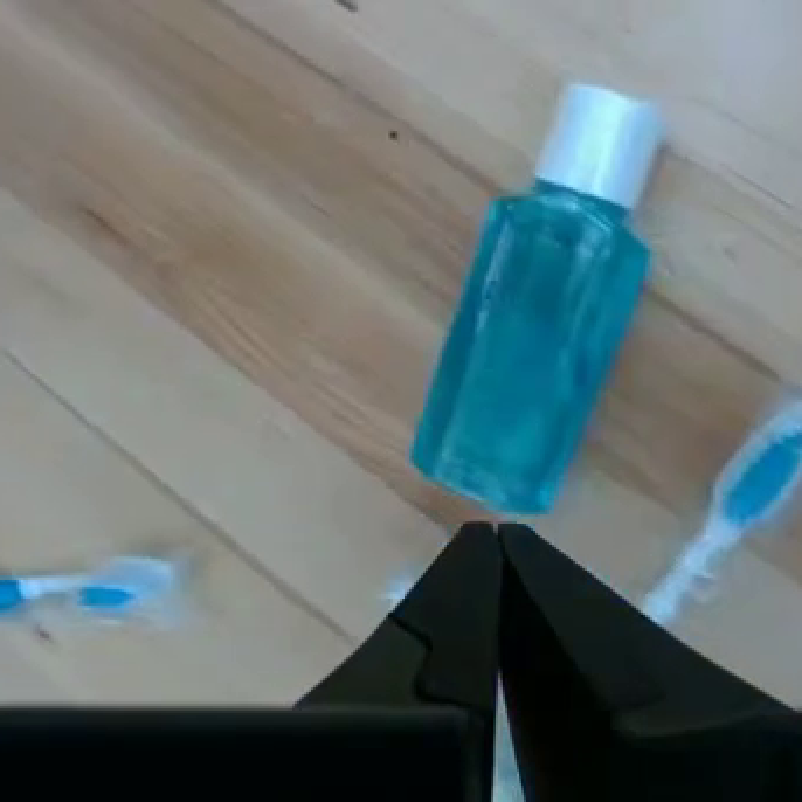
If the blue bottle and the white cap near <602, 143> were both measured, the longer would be the blue bottle.
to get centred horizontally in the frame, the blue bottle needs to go left.
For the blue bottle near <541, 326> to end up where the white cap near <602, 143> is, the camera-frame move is 10 mm right, 34 mm up and 12 mm back.
